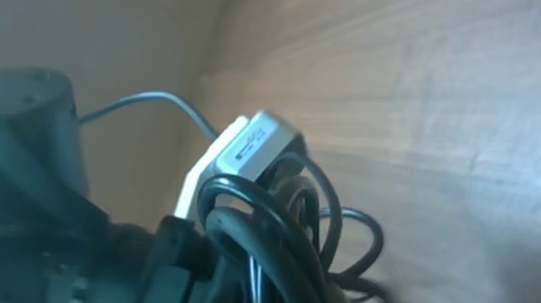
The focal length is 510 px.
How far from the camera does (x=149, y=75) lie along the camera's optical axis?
0.943m

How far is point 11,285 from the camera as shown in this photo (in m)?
0.231

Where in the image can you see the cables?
(266, 236)

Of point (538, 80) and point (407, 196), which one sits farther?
point (407, 196)

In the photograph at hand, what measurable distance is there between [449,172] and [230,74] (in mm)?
530

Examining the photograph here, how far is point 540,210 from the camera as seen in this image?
27.1 centimetres

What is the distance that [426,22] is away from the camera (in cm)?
40.3

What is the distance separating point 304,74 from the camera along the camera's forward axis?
574mm

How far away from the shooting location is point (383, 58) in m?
0.444

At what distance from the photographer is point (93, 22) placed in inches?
35.53

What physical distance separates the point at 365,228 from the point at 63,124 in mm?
253

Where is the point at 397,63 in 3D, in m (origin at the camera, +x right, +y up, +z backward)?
(0.108, 0.075, -0.422)

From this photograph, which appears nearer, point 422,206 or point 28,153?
point 28,153

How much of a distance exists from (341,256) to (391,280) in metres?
0.065

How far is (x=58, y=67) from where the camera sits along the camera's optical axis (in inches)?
35.31

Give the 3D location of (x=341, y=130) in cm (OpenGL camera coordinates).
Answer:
(6.7, 2.0, -47.1)

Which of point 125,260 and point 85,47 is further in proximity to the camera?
point 85,47

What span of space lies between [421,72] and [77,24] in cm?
70.1
